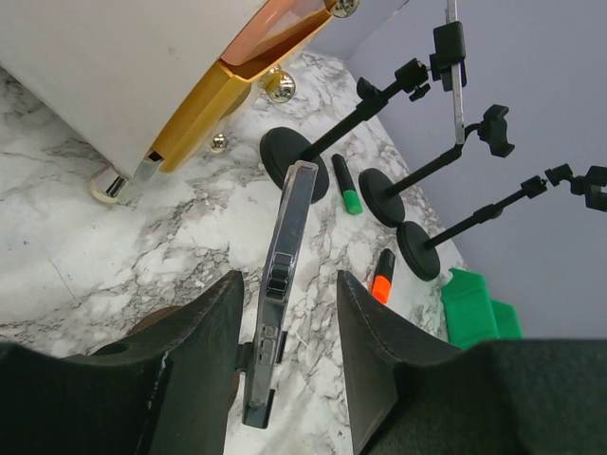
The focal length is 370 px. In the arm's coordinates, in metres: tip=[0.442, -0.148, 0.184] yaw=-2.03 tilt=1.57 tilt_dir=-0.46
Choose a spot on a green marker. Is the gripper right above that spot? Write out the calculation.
Green marker: pixel (344, 179)
Where the gripper would land: (128, 380)
Offset right in the picture: about 0.219 m
Offset up in the picture: about 0.342 m
Picture right, in the arm's axes = (cos(yaw), sin(yaw)) = (cos(-2.03), sin(-2.03)) = (-0.443, -0.896)
Picture up, in the arm's axes = (-sin(yaw), cos(yaw)) = (0.896, -0.443)
Move = offset right * picture right + offset up * picture up = 0.219 * (-0.443, -0.896) + 0.342 * (0.896, -0.443) = (0.209, -0.348) m
Goal = tip + move = (0.442, -0.148) + (0.209, -0.348) = (0.651, -0.496) m
Distance to move = sqrt(0.209^2 + (-0.348)^2) = 0.406 m
Lined up (within 0.02 m)? 0.406 >= 0.02, so no
